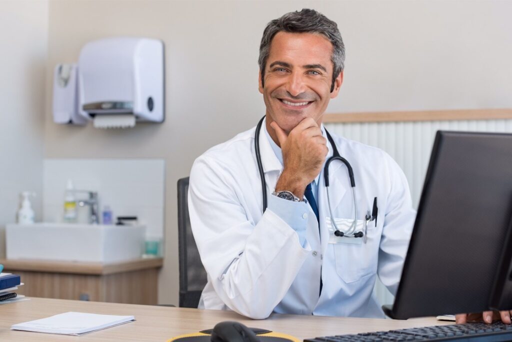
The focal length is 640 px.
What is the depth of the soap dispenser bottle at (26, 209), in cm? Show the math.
Endpoints: (25, 191), (25, 224)
Physical size ≈ 16.4 cm
Apparent size = 224 - 191 = 33 px
Distance from the camera = focal length × physical size / apparent size = 640 × 16.4 / 33 = 318.1 cm
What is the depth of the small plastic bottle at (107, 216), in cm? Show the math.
Endpoints: (107, 205), (107, 224)
Physical size ≈ 9.6 cm
Apparent size = 224 - 205 = 19 px
Distance from the camera = focal length × physical size / apparent size = 640 × 9.6 / 19 = 323.4 cm
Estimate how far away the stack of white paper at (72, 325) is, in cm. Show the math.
Endpoints: (17, 323), (124, 323)
Physical size ≈ 20.7 cm
Apparent size = 124 - 17 = 107 px
Distance from the camera = focal length × physical size / apparent size = 640 × 20.7 / 107 = 123.8 cm
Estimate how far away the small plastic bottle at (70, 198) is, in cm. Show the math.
Endpoints: (70, 180), (70, 222)
Physical size ≈ 21.6 cm
Apparent size = 222 - 180 = 42 px
Distance from the camera = focal length × physical size / apparent size = 640 × 21.6 / 42 = 329.1 cm
